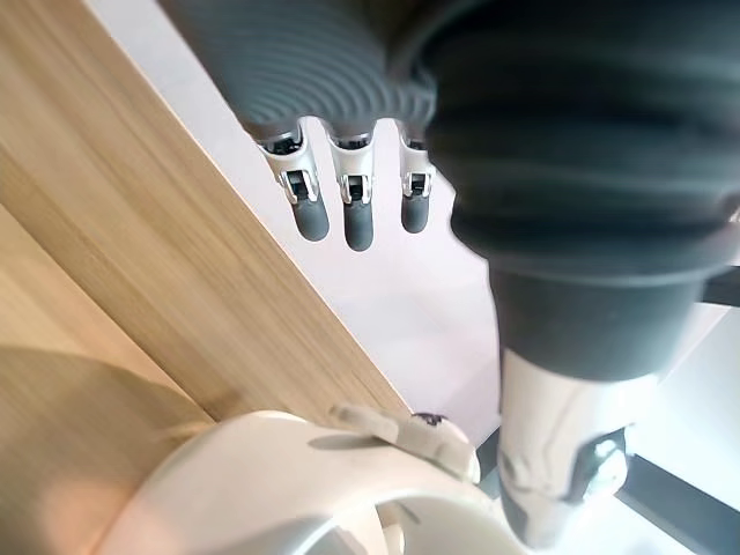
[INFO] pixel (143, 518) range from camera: 8.8 centimetres
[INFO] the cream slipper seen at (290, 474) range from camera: 8.2 centimetres
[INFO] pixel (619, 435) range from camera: 6.0 centimetres
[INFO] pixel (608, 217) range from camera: 5.2 centimetres
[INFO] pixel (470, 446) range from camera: 10.6 centimetres
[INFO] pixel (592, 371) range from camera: 6.1 centimetres
